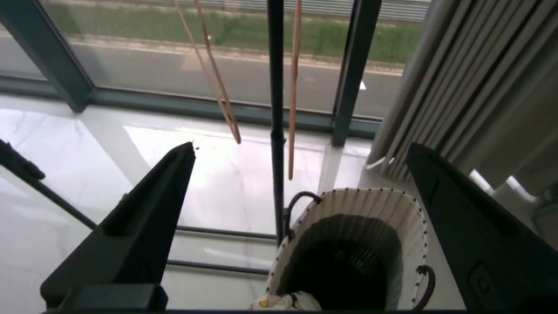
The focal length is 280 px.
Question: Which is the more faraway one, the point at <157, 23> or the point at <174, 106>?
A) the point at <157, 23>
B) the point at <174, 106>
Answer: B

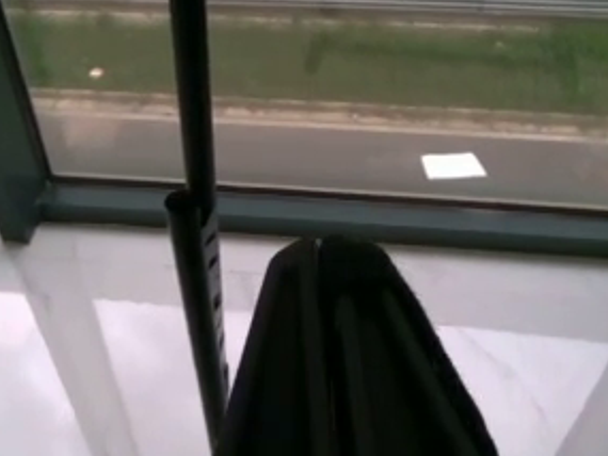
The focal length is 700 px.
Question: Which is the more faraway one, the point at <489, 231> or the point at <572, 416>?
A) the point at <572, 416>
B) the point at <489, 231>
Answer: B

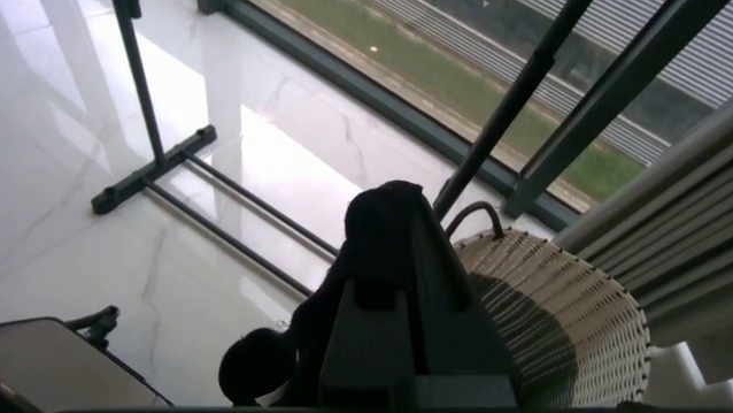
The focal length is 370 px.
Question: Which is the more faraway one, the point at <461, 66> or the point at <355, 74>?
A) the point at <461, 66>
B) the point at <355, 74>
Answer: B

